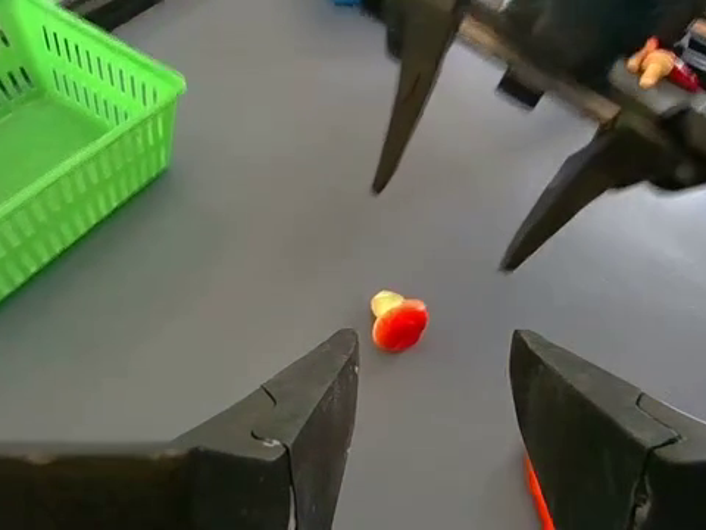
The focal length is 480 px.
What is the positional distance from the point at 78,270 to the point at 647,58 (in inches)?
19.35

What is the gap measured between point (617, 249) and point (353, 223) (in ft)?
0.59

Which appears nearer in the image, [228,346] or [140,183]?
[228,346]

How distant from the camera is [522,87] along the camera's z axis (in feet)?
0.68

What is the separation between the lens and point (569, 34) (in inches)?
7.12

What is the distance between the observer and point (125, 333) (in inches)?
9.04

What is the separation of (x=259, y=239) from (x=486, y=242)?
137mm

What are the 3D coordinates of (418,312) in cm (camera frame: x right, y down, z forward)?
(3.2, 2.3, 23.0)

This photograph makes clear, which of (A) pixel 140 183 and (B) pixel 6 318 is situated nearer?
(B) pixel 6 318

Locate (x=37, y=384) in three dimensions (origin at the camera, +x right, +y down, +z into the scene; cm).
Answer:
(-13.4, 5.1, 21.2)

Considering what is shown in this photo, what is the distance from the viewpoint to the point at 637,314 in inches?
11.10

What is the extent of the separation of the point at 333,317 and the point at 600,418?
0.19m

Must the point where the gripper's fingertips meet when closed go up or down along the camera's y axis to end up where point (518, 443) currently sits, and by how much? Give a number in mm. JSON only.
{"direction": "down", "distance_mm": 68}

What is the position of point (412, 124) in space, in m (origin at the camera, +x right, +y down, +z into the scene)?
(0.025, -0.058, 0.195)

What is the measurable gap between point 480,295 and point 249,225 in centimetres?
13.7

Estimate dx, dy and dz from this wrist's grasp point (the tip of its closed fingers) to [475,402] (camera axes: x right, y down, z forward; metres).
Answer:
(0.043, 0.050, 0.129)

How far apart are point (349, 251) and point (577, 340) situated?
0.465ft

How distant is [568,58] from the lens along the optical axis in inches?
7.32

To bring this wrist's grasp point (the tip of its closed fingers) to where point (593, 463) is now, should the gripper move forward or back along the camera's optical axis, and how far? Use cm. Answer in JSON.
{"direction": "back", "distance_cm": 4.1}

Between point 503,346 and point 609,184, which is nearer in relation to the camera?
point 609,184

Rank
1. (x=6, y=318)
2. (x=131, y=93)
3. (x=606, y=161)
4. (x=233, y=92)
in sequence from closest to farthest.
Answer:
(x=606, y=161), (x=6, y=318), (x=131, y=93), (x=233, y=92)

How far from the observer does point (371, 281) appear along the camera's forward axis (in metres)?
0.27

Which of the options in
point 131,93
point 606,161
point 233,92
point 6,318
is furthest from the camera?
point 233,92

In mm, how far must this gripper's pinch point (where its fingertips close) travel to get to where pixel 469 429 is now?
141

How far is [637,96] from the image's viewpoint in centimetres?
19.3

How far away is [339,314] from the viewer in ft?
0.83

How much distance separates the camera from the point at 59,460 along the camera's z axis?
0.120 ft
